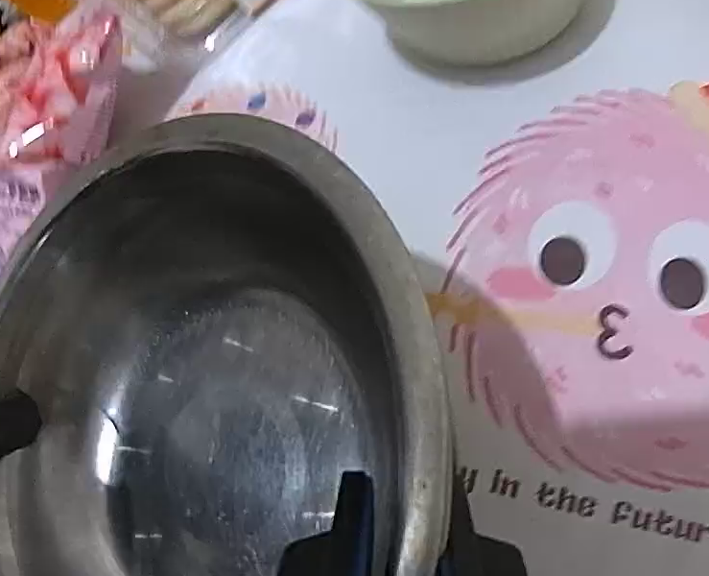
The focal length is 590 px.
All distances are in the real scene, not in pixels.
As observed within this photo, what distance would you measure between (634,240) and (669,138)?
47 mm

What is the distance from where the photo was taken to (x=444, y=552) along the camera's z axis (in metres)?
0.094

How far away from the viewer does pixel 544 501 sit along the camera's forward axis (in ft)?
0.612

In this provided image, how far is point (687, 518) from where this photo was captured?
0.533 ft

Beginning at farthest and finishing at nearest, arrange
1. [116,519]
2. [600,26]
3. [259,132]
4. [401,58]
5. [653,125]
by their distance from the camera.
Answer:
1. [401,58]
2. [600,26]
3. [653,125]
4. [116,519]
5. [259,132]

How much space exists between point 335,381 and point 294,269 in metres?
0.035

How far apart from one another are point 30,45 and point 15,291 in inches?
16.21

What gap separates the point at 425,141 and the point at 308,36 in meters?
0.110

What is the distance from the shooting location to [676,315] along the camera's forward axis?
0.606 feet

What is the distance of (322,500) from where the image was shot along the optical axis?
15.8cm

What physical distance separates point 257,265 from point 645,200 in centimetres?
14.3

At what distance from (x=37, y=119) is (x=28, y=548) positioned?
225mm

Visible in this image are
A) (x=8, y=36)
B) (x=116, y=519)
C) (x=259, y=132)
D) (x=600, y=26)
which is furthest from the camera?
(x=8, y=36)

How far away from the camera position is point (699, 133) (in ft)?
0.650

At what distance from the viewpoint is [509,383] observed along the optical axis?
0.672 feet

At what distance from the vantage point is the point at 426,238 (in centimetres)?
23.8

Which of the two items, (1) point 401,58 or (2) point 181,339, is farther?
(1) point 401,58

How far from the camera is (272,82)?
30.8cm

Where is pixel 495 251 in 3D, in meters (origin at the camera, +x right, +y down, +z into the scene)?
(0.054, -0.015, 0.223)

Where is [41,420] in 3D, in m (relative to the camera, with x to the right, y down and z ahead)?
(-0.115, 0.046, 0.190)

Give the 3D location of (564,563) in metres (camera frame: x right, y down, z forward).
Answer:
(0.071, 0.094, 0.177)

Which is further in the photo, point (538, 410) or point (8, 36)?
point (8, 36)
